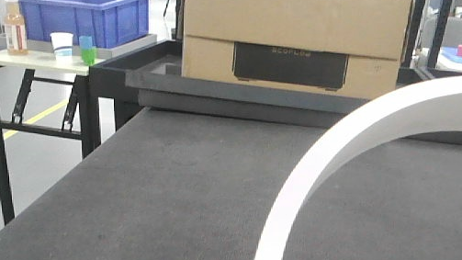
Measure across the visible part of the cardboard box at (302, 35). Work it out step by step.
True size ≈ 44.6 cm
Opposite edges: (185, 22), (402, 47)
Size in the image = √((402 − 185)² + (47 − 22)²) = 218 px
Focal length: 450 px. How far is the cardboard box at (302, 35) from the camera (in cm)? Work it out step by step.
Distance from the camera = focal length × true size / size in the image = 450 × 44.6 / 218 = 92.1 cm
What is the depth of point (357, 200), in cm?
69.4
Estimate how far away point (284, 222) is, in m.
0.113
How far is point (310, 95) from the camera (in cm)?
93.8
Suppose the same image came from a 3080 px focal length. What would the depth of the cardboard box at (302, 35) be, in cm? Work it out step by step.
Distance from the camera = focal length × true size / size in the image = 3080 × 44.6 / 218 = 630.1 cm
